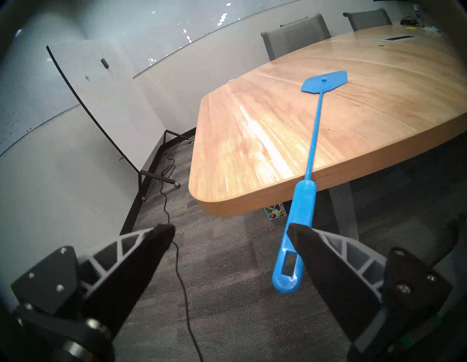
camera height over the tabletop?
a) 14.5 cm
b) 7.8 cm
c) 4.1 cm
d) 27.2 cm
a
